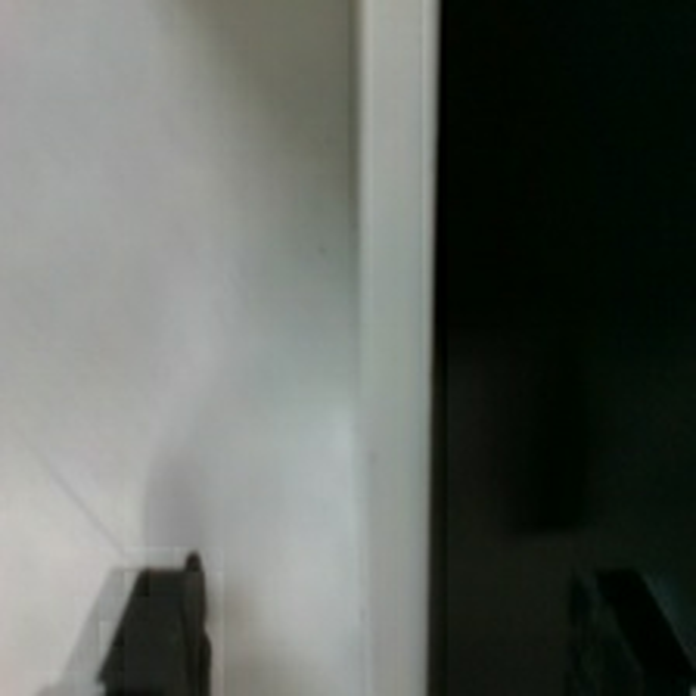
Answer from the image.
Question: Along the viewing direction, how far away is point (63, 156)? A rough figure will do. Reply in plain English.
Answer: About 3 inches from the camera.

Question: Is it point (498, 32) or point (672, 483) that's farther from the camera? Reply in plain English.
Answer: Point (672, 483) is the more distant one.

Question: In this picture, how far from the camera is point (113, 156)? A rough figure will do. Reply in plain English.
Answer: Around 3 inches.

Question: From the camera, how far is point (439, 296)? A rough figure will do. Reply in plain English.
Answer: Roughly 3 inches from the viewpoint.

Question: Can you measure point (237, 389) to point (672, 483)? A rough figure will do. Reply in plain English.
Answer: Somewhere around 3 inches.

